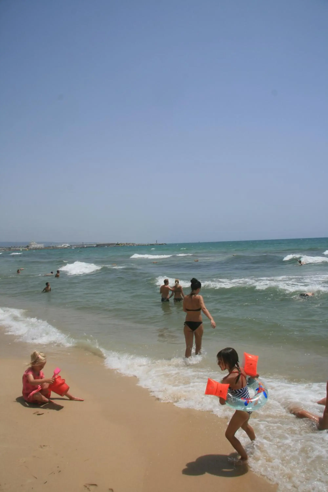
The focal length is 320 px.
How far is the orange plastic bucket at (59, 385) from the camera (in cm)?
451.6
